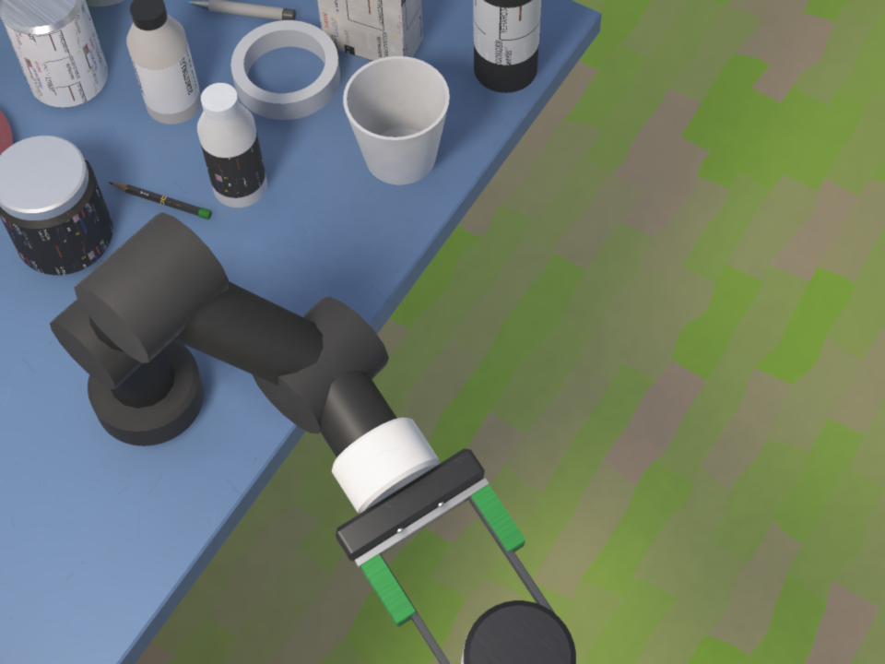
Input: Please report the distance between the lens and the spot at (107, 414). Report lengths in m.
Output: 1.18 meters
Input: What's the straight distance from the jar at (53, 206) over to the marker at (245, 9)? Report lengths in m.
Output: 0.32 meters
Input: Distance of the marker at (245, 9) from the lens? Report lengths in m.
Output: 1.42 meters
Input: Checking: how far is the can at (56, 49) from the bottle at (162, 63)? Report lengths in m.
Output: 0.10 meters
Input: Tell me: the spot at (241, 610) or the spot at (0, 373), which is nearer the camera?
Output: the spot at (0, 373)
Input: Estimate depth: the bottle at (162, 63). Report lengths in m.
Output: 1.29 meters
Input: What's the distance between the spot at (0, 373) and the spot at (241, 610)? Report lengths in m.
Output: 0.70 meters
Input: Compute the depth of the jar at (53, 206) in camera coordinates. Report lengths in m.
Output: 1.21 meters
